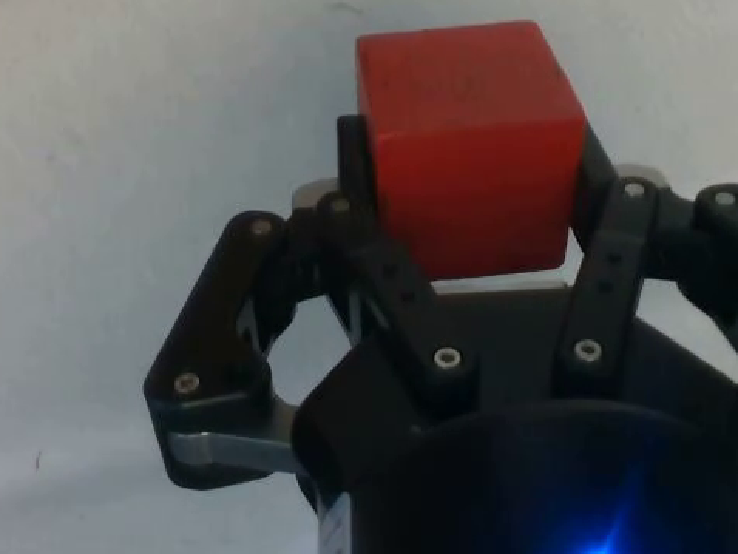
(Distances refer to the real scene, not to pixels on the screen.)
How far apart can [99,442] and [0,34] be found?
26.6cm

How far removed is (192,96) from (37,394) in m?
0.216

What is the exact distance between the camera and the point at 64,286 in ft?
1.543

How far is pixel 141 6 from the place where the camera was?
37.3 centimetres

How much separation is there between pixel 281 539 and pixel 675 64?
0.407 metres

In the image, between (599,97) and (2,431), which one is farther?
(2,431)

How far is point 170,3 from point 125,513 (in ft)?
1.181

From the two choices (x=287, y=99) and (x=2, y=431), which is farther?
(x=2, y=431)

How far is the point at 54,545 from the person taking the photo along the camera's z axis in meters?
0.626

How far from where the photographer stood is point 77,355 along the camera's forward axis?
50.5 centimetres

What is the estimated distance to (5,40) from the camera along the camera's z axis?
37.8 centimetres

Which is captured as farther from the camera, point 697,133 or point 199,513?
point 199,513

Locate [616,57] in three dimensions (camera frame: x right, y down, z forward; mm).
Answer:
(107, -94, 409)

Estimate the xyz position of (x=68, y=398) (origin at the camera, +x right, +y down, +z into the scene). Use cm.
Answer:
(-16.9, 6.9, 52.8)

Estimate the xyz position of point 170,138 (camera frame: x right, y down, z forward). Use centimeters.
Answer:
(-8.8, -6.2, 41.6)

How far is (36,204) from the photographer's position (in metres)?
0.434

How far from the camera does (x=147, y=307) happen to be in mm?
485

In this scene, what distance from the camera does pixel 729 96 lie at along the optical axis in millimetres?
428

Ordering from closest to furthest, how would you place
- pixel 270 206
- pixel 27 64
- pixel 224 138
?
pixel 27 64, pixel 224 138, pixel 270 206

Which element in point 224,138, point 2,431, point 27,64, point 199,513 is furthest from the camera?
point 199,513

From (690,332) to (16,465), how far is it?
1.320 feet

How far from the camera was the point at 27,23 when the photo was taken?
1.225ft

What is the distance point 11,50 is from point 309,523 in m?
0.378
